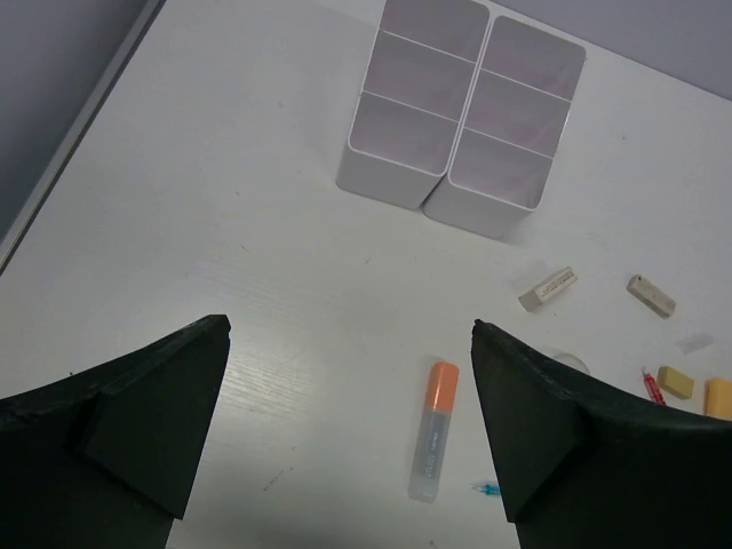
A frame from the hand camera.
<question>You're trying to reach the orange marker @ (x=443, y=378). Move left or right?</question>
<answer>Right.</answer>
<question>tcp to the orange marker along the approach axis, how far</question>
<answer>104 millimeters.</answer>
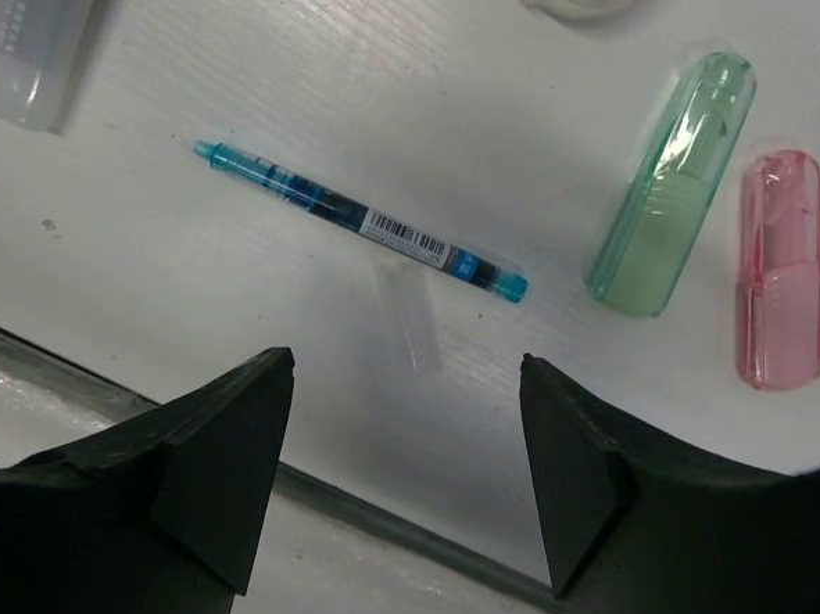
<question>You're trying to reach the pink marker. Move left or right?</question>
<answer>Right.</answer>
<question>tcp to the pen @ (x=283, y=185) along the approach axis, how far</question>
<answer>55 millimeters.</answer>
